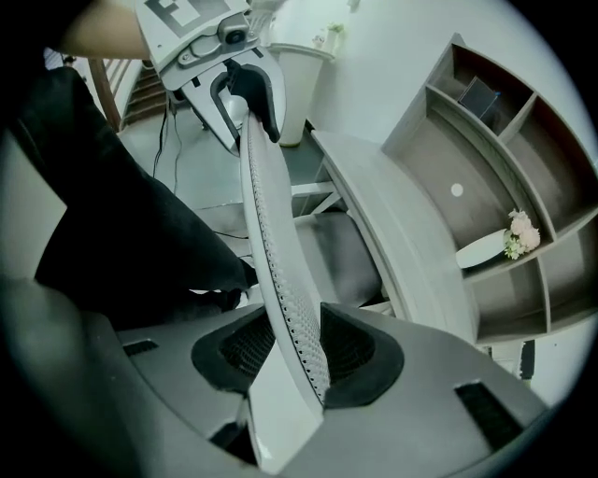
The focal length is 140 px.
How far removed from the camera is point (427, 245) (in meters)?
0.320

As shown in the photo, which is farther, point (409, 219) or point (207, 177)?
point (207, 177)

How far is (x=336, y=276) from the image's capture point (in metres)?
0.622

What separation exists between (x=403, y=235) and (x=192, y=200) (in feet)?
3.187

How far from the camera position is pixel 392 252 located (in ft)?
0.917

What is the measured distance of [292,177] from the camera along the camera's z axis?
92.4 cm

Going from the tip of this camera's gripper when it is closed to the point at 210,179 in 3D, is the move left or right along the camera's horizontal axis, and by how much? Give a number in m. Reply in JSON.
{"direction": "left", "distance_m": 0.543}

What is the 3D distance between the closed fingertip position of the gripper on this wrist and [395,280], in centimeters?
26.5

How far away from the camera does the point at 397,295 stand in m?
0.282

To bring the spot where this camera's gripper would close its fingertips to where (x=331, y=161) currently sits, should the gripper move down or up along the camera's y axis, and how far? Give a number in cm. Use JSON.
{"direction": "up", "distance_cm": 27.6}

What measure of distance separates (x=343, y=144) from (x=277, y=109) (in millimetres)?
418

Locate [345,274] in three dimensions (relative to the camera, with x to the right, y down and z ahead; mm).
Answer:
(221, 181, 634)

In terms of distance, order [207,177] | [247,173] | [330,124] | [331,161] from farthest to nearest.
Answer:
1. [330,124]
2. [207,177]
3. [331,161]
4. [247,173]

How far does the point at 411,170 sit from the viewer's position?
20.00 inches

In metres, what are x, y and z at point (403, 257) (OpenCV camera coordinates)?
(0.242, 0.048, 0.280)

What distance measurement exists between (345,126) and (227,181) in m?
0.906

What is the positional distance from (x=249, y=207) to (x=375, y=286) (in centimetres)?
74.0

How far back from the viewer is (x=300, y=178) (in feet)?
3.056

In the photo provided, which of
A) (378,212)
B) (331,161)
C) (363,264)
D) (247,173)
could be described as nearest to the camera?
(247,173)

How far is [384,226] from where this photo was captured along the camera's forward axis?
306 millimetres

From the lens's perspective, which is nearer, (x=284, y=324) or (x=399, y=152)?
(x=284, y=324)

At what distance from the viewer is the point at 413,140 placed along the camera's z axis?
444 millimetres

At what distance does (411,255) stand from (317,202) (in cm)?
54.5

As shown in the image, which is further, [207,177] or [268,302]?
[207,177]

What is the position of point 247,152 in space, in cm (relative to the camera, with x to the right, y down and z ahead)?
(-4.7, -7.7, 11.3)

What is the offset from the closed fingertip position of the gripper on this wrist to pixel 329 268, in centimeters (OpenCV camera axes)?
(15.0, 9.4, 52.5)

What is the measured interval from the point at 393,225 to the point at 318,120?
4.387 feet
